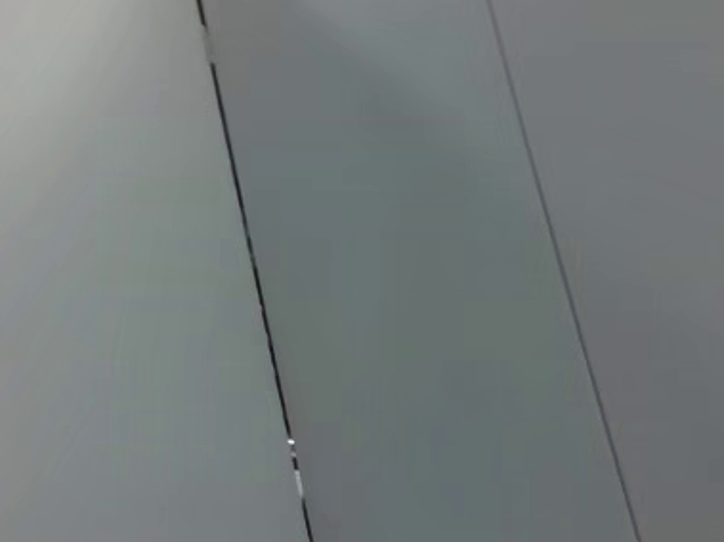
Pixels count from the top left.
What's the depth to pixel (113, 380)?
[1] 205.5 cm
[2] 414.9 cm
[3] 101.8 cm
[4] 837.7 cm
[3] 101.8 cm
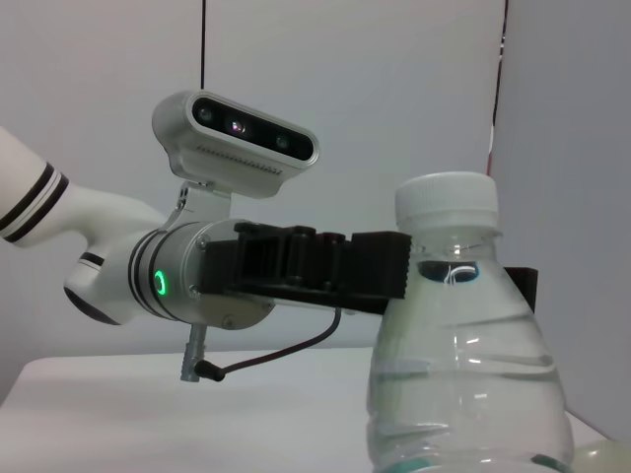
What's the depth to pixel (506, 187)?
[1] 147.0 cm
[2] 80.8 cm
[2] 80.8 cm
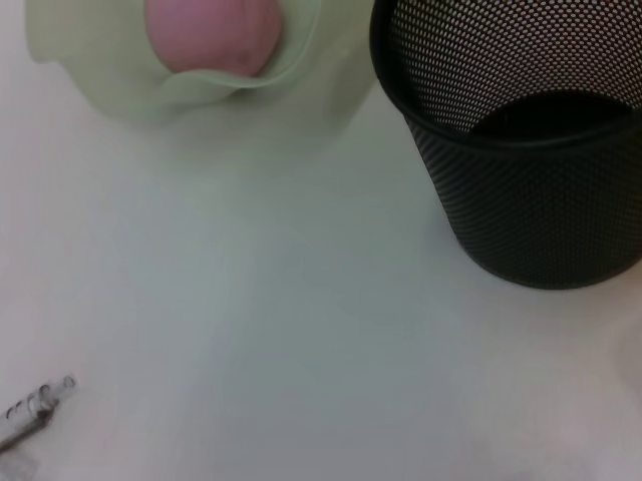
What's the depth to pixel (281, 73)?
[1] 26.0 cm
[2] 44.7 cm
[1] 26.0 cm
